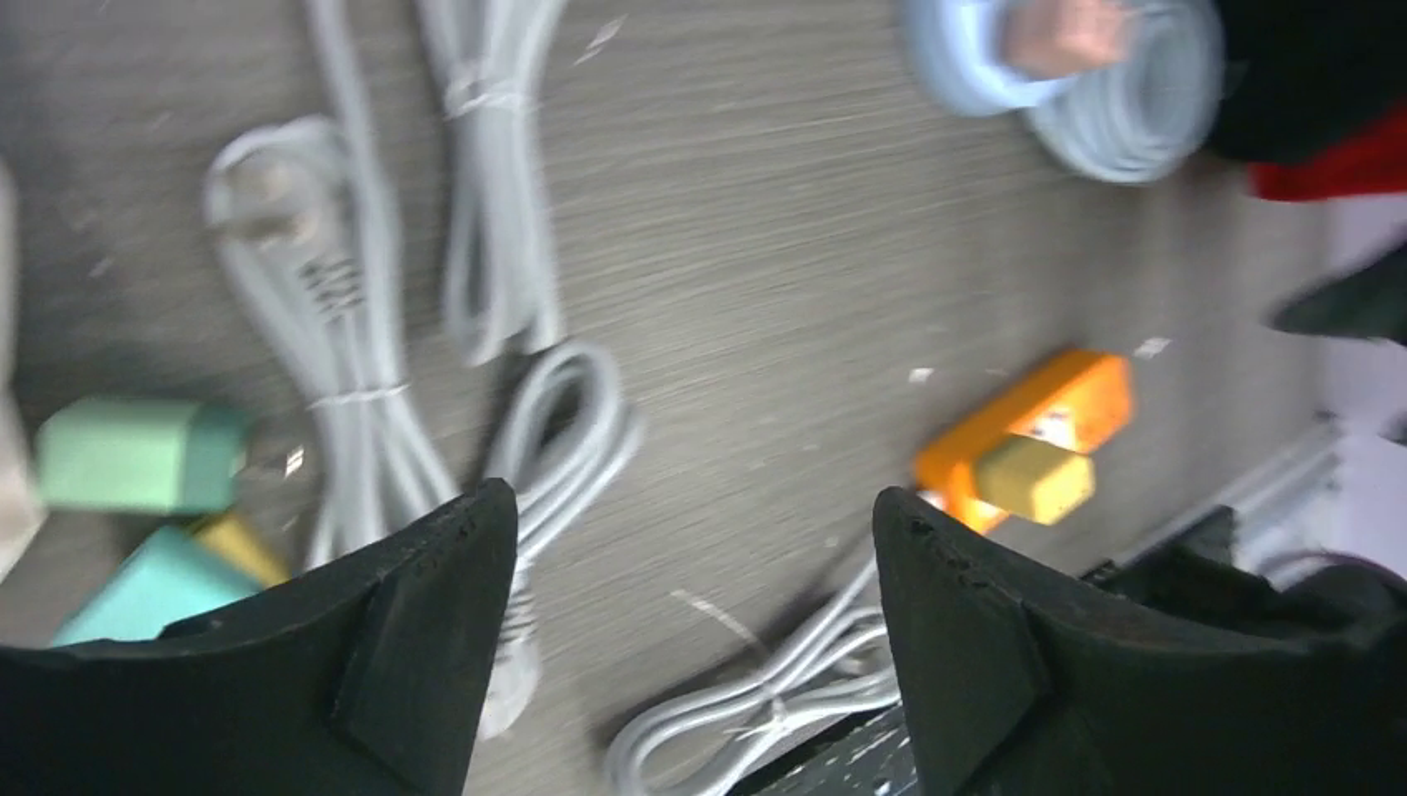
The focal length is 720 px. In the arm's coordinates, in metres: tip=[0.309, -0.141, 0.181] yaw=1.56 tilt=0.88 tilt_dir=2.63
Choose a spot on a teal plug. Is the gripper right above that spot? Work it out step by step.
Teal plug: pixel (173, 581)
Spot straight below the gripper: (494, 401)
Offset right in the picture ≈ -0.105 m
Offset up in the picture ≈ -0.040 m
Picture right, in the arm's axes = (cos(yaw), sin(yaw)) = (cos(1.56), sin(1.56)) = (0.011, 1.000)
Picture up, in the arm's axes = (-sin(yaw), cos(yaw)) = (-1.000, 0.011)
Move = offset right × picture right + offset up × picture up = -0.105 × (0.011, 1.000) + (-0.040) × (-1.000, 0.011) = (0.039, -0.105) m
Target = tip + move = (0.309, -0.141) + (0.039, -0.105) = (0.348, -0.246) m
Length of the move = √(0.039² + (-0.105)²) = 0.112 m
Lined up (within 0.02 m)? 0.112 ≥ 0.02, so no
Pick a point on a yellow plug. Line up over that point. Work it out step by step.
Yellow plug: pixel (1032, 473)
Spot straight below the gripper: (494, 401)
Offset right in the picture ≈ 0.254 m
Offset up in the picture ≈ -0.046 m
Picture right, in the arm's axes = (cos(yaw), sin(yaw)) = (cos(1.56), sin(1.56)) = (0.011, 1.000)
Picture up, in the arm's axes = (-sin(yaw), cos(yaw)) = (-1.000, 0.011)
Move = offset right × picture right + offset up × picture up = 0.254 × (0.011, 1.000) + (-0.046) × (-1.000, 0.011) = (0.049, 0.253) m
Target = tip + move = (0.309, -0.141) + (0.049, 0.253) = (0.358, 0.112) m
Length of the move = √(0.049² + 0.253²) = 0.258 m
Lined up to begin with (within 0.02 m)? 0.258 ≥ 0.02, so no
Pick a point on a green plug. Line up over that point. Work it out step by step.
Green plug: pixel (143, 456)
Spot straight below the gripper: (494, 401)
Offset right in the picture ≈ -0.110 m
Offset up in the picture ≈ -0.004 m
Picture right, in the arm's axes = (cos(yaw), sin(yaw)) = (cos(1.56), sin(1.56)) = (0.011, 1.000)
Picture up, in the arm's axes = (-sin(yaw), cos(yaw)) = (-1.000, 0.011)
Move = offset right × picture right + offset up × picture up = -0.110 × (0.011, 1.000) + (-0.004) × (-1.000, 0.011) = (0.003, -0.110) m
Target = tip + move = (0.309, -0.141) + (0.003, -0.110) = (0.312, -0.251) m
Length of the move = √(0.003² + (-0.110)²) = 0.110 m
Lined up to begin with (within 0.02 m)? 0.110 ≥ 0.02, so no
